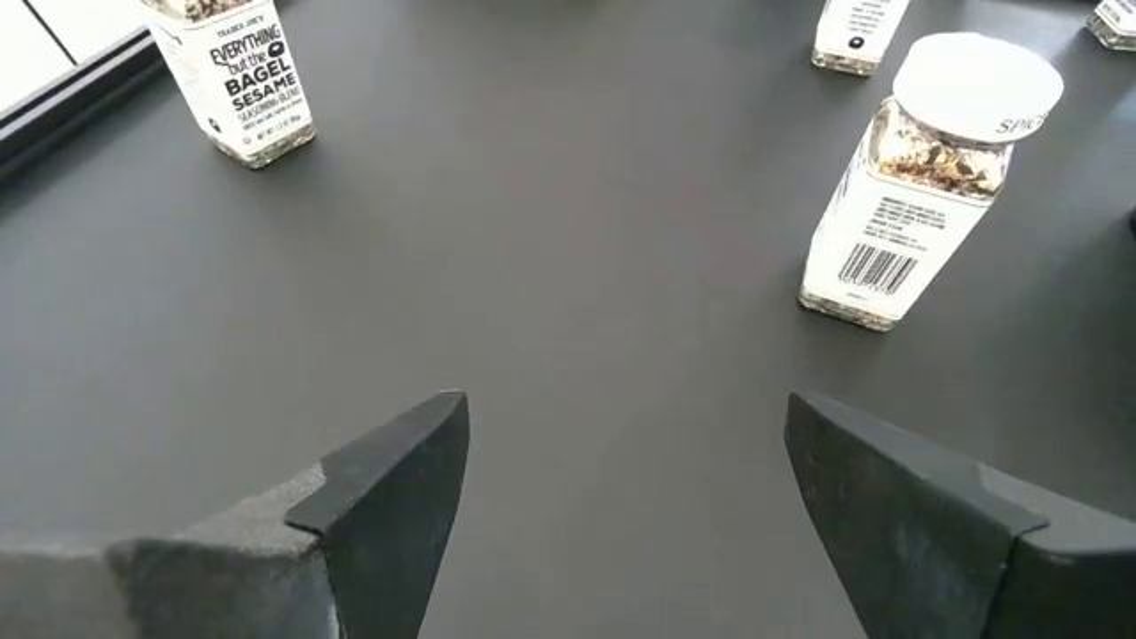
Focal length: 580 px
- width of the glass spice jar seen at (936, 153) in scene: 5 cm
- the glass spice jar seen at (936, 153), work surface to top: 11 cm
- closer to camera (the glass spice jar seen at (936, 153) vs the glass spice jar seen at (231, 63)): the glass spice jar seen at (936, 153)
